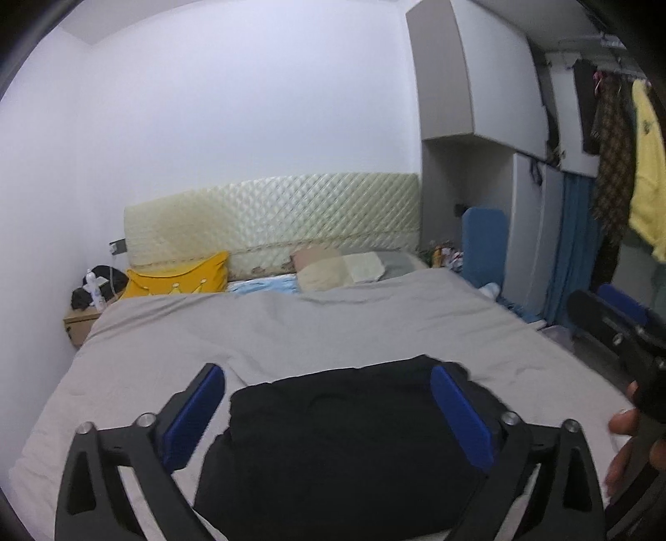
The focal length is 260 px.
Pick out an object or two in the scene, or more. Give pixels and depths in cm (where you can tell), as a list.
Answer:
- black garment (341,450): 30.8 cm
- wooden nightstand (81,325)
- yellow pillow (179,279): 109.5 cm
- grey bed cover (291,329): 82.3 cm
- quilted cream headboard (271,221): 126.9 cm

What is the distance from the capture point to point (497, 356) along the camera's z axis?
63.5 cm

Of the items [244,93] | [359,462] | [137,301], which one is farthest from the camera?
[244,93]

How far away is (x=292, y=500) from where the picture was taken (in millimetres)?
250

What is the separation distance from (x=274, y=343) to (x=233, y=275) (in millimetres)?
697

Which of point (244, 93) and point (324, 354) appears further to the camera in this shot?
point (244, 93)

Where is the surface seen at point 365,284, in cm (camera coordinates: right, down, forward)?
(14.8, -1.9, 108.8)

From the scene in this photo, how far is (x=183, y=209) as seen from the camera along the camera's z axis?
1126mm

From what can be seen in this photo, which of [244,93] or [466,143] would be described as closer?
[244,93]

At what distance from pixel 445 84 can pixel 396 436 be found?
1.54 m

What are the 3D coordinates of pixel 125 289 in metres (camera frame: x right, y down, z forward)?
(-1.054, 0.000, 1.015)

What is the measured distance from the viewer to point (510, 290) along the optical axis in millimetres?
1338

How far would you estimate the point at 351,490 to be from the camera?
256mm

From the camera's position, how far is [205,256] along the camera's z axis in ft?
4.05

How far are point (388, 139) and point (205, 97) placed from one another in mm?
1091

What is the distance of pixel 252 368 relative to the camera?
0.65 meters

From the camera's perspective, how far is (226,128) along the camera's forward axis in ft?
3.58

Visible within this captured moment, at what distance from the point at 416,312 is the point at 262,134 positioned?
1160 mm
